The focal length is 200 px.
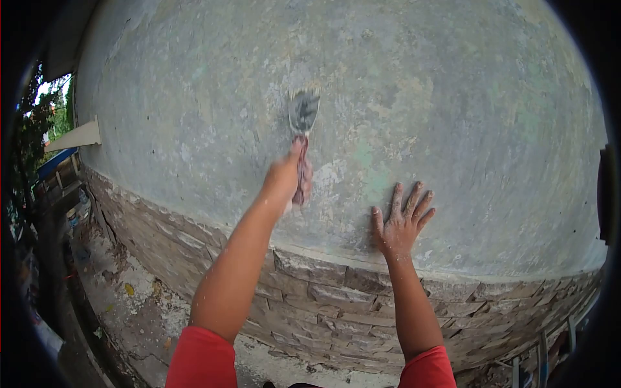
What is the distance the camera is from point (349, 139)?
34.7 cm

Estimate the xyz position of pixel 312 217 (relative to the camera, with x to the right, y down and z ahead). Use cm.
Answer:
(0.5, 5.1, 45.5)

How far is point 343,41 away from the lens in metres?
0.26

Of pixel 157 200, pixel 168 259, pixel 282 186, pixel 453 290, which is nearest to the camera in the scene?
pixel 282 186

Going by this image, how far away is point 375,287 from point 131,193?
120.5cm

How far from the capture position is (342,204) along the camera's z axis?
414 millimetres

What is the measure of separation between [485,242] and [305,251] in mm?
470

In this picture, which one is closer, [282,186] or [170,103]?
[282,186]

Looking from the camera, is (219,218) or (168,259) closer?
(219,218)

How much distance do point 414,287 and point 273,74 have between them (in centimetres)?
48.6

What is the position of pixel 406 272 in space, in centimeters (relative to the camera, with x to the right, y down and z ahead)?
(18.5, 15.0, 33.1)

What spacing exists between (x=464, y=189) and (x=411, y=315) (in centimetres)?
26.2

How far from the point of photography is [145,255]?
1216 millimetres

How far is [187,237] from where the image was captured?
65.9 cm

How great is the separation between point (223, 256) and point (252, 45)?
391 mm

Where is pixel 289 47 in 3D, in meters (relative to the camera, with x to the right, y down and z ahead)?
(-0.038, -0.273, 0.293)

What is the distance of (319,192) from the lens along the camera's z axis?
1.372 feet

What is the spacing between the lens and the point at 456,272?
0.40 m

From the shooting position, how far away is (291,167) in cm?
29.0

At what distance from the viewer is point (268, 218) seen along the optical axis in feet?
0.91

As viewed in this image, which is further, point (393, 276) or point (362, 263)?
point (362, 263)

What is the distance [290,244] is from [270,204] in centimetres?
26.7

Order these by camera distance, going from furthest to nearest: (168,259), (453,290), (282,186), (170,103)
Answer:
1. (168,259)
2. (170,103)
3. (453,290)
4. (282,186)
